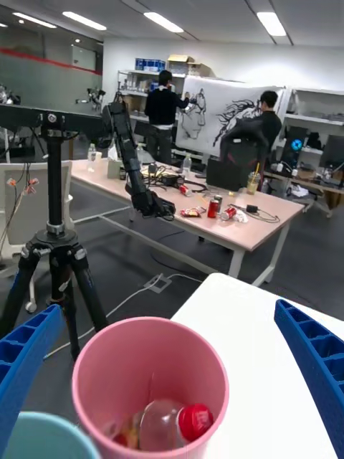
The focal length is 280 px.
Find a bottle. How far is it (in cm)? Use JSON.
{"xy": [186, 165], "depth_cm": 243.4}
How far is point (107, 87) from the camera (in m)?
7.67
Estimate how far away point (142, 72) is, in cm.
677.5
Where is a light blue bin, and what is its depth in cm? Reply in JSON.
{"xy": [35, 435], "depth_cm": 24.2}
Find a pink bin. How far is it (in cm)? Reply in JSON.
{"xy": [118, 371], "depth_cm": 36.6}
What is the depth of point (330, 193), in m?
4.27
